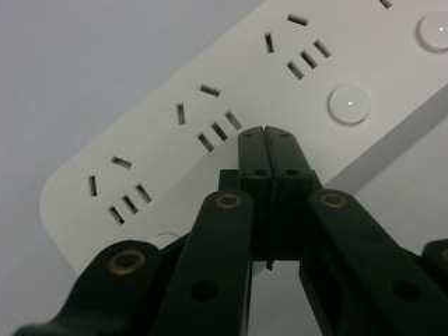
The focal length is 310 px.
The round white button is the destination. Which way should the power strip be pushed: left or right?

Right

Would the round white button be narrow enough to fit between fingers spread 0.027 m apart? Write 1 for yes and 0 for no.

1

